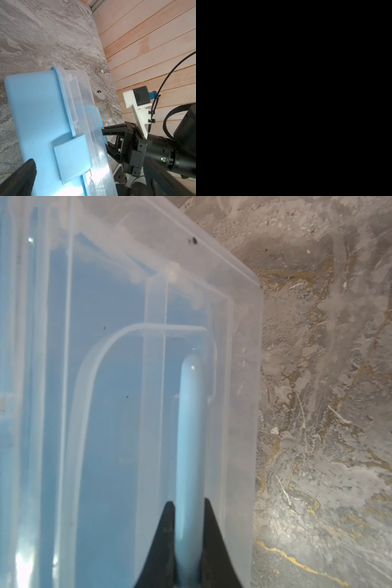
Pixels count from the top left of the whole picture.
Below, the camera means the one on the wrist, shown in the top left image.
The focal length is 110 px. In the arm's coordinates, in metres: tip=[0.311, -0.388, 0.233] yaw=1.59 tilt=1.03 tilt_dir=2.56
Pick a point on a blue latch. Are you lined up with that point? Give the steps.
Blue latch: at (71, 154)
Spot straight below the gripper: (47, 156)
Gap right in the picture ~ 0.028 m
Gap up in the picture ~ 0.000 m
Picture right, in the arm's axes = (cos(yaw), sin(yaw)) = (cos(1.59), sin(1.59)) = (-0.019, 1.000)
Picture up, in the arm's axes = (-sin(yaw), cos(yaw)) = (-1.000, -0.019)
Move = gap right * picture right + gap up * picture up = 0.028 * (-0.019, 1.000) + 0.000 * (-1.000, -0.019) = (-0.001, 0.028) m
New position = tip + move = (0.311, -0.388) + (-0.001, 0.028) = (0.310, -0.360) m
Length of the move = sqrt((-0.001)**2 + 0.028**2) = 0.028 m
Lined up (within 0.02 m)? 0.028 >= 0.02, so no
